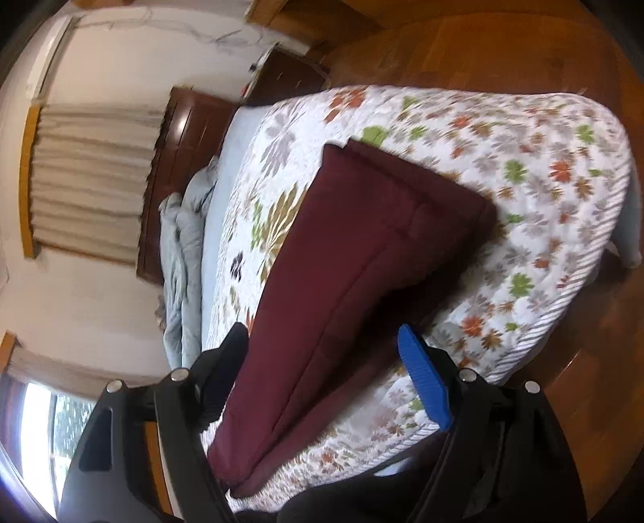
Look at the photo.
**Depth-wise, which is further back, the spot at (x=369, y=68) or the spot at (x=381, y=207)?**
the spot at (x=369, y=68)

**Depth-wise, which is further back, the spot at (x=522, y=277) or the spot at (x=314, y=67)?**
the spot at (x=314, y=67)

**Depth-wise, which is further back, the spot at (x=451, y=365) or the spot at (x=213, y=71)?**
the spot at (x=213, y=71)

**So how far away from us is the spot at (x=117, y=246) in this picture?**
about 1639 millimetres

